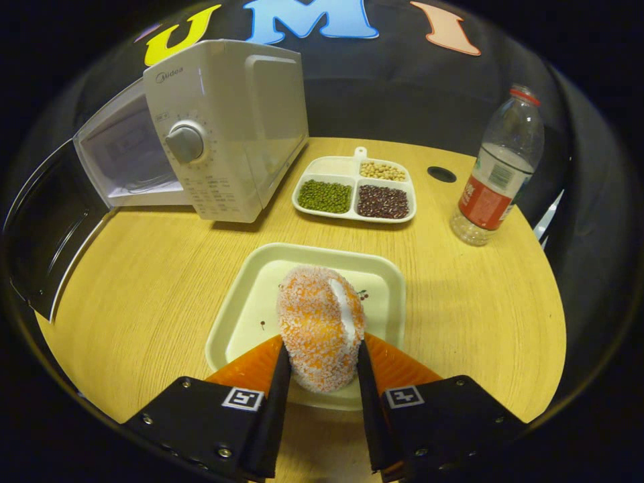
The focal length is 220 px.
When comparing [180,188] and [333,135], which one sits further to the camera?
[333,135]

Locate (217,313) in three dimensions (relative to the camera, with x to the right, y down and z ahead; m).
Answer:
(-0.102, 0.079, 0.179)

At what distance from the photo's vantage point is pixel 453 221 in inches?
9.23

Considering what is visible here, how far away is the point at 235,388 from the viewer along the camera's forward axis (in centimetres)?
6.4

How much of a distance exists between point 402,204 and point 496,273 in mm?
159

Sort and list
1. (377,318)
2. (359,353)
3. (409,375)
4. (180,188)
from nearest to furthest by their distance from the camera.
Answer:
(409,375) < (359,353) < (377,318) < (180,188)

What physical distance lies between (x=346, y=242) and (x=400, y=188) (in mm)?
128

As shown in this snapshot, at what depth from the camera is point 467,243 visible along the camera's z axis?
22.1 cm

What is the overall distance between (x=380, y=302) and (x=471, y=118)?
57.7 centimetres

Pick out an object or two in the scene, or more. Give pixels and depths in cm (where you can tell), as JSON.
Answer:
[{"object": "wooden table", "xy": [159, 269], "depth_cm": 21.3}, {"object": "water bottle", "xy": [495, 175]}, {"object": "pale square plate", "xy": [240, 302], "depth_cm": 18.3}, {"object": "white microwave", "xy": [227, 127], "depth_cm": 14.5}]

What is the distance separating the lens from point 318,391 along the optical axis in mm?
104

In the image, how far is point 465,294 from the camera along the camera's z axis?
7.05 inches

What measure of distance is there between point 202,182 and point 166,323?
0.174 m

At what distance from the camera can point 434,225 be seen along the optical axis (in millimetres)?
246

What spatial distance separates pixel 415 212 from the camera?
23.7 cm

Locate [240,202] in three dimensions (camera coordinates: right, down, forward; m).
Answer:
(-0.085, -0.047, 0.208)

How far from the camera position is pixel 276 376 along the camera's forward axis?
0.084 metres

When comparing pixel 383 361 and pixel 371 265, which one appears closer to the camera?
pixel 383 361
